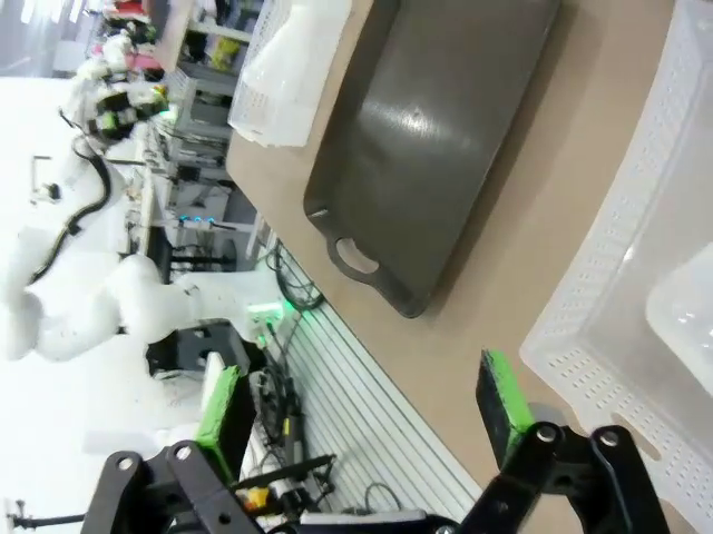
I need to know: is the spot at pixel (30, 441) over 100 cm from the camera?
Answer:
yes
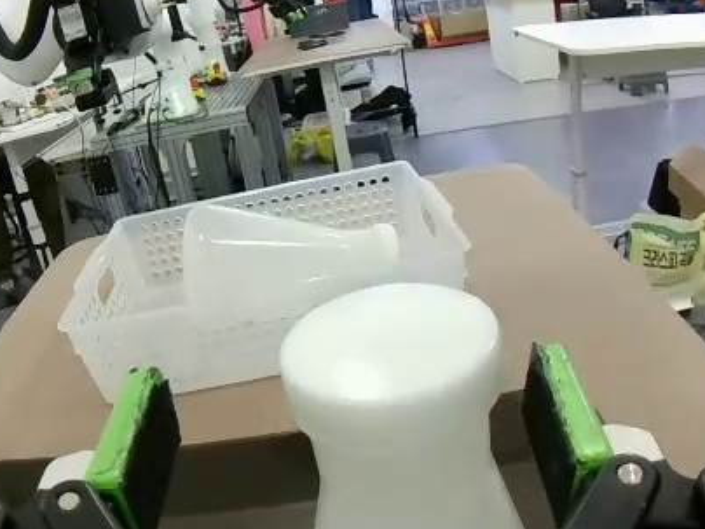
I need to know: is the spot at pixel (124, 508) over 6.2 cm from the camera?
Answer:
yes
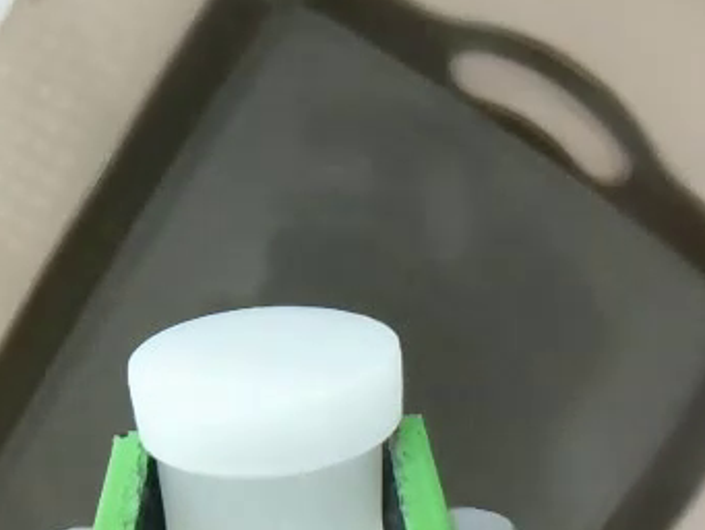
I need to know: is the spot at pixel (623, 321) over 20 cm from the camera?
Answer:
yes
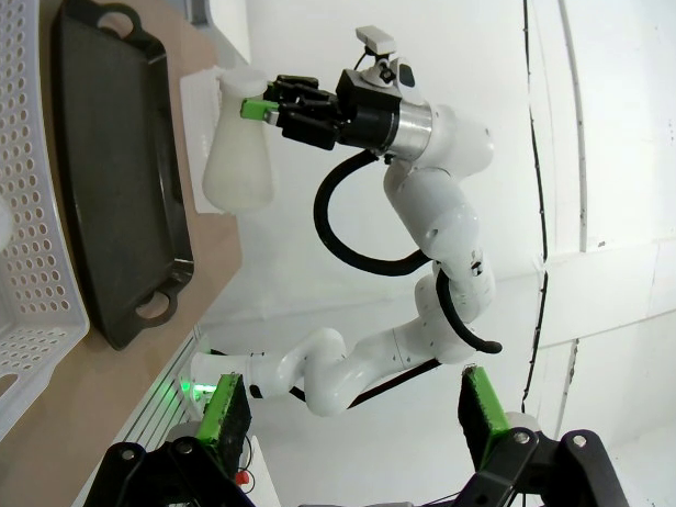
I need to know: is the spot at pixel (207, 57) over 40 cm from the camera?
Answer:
yes
